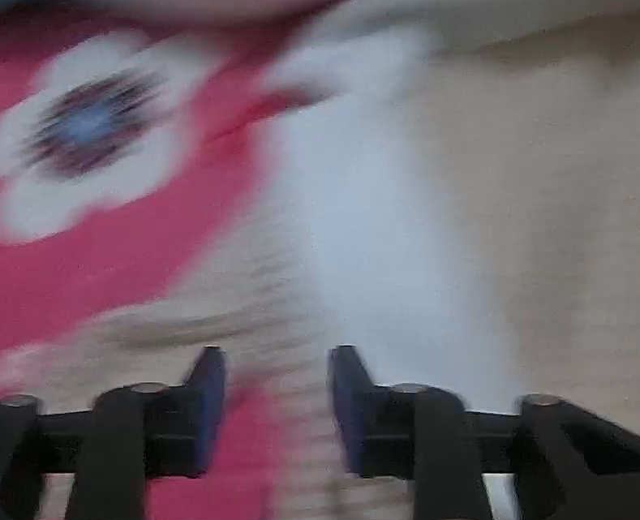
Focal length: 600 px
Determine the distance from the spot at (96, 456) to the spot at (526, 194). (Unit: centimetres) roughly 32 centimetres
Determine the distance from the spot at (475, 358) to the spot at (44, 45). (Unit: centimetres) roughly 57 centimetres
Determine the distance from the spot at (534, 276) to the spot at (370, 414). (Unit: centimetres) roughly 24 centimetres
Would you say the spot at (534, 276) lies more than 60 centimetres from where the camera is? Return a boolean. false
Checking: how far is the spot at (44, 45) from my camera right now? (Unit: centimetres) Roughly 59 centimetres.
